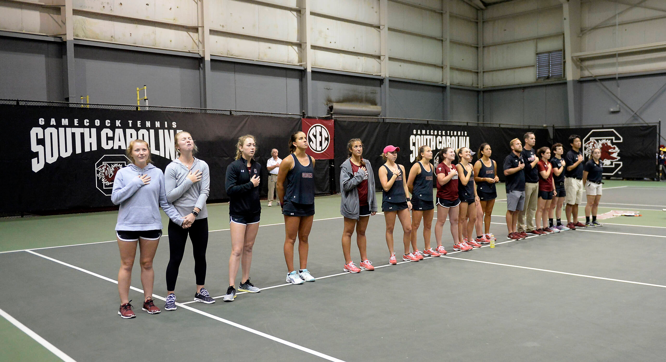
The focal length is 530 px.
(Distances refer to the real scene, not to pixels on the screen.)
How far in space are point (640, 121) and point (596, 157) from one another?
65.0 ft

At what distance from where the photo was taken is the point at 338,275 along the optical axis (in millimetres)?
6879

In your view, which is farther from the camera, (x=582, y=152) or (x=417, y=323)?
(x=582, y=152)

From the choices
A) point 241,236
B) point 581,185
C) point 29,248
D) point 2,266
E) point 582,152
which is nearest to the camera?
point 241,236

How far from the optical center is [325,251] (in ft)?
28.1

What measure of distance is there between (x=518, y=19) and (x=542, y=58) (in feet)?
9.29

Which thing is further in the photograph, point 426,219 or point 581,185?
point 581,185

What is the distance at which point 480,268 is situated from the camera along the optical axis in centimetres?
727

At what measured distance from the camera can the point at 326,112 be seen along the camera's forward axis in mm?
25625

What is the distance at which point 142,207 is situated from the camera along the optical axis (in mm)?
5047

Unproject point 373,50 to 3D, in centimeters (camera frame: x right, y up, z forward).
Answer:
(212, 676, 2756)

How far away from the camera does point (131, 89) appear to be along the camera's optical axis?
64.4 feet

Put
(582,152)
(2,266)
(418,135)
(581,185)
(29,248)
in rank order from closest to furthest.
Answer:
(2,266) → (29,248) → (581,185) → (418,135) → (582,152)

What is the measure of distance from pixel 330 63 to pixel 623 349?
22712mm

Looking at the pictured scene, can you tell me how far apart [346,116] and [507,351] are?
20620 mm

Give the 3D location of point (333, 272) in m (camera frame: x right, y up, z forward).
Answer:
(0.01, -1.21, 7.10)

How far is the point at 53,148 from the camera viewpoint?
13469 millimetres

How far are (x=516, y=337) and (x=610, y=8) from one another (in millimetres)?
28828

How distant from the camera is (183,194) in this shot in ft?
17.4

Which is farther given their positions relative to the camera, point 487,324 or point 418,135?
point 418,135

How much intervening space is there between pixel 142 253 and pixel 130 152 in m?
0.98

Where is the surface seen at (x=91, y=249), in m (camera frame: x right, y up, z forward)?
(-4.04, -1.14, 8.91)

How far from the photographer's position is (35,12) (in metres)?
17.6
